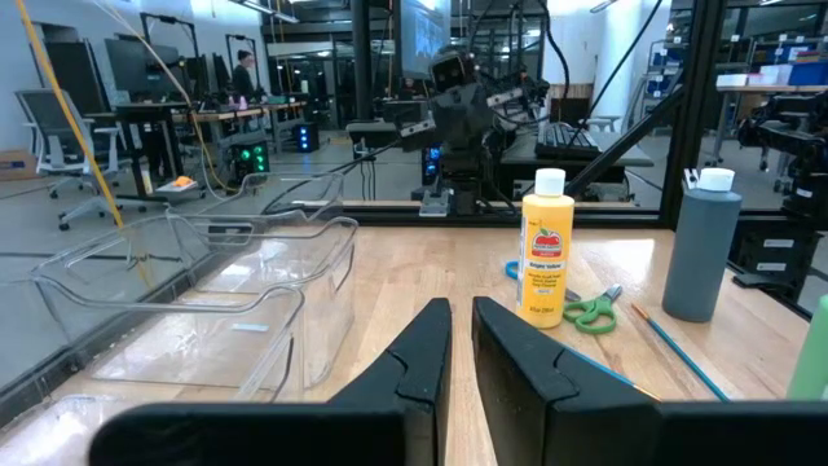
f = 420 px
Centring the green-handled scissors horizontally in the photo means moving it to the left.
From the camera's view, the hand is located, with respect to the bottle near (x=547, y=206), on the left.
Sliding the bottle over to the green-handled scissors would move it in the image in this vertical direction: down.
